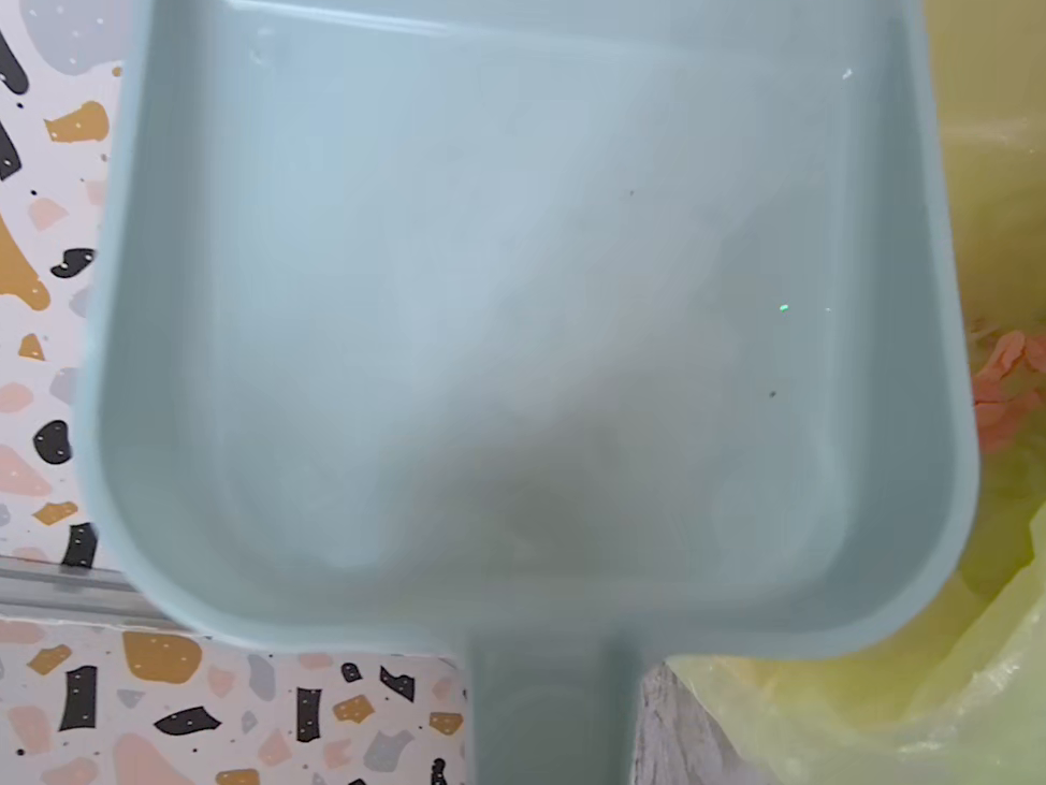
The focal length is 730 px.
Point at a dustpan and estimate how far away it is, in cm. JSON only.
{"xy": [524, 261], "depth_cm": 12.4}
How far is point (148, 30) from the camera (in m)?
0.11
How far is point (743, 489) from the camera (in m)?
0.12
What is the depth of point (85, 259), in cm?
48.2
